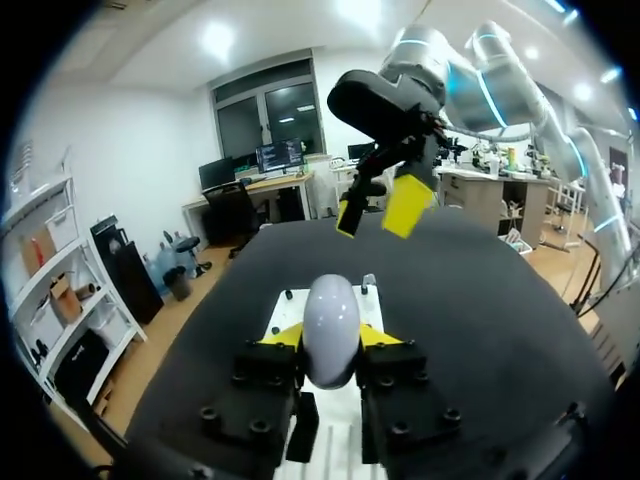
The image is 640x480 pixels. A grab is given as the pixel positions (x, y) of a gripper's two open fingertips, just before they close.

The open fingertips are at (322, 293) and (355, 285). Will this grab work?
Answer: No

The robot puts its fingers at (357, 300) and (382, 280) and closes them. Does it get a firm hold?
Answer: Yes

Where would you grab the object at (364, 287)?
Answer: [[350, 295], [384, 283]]

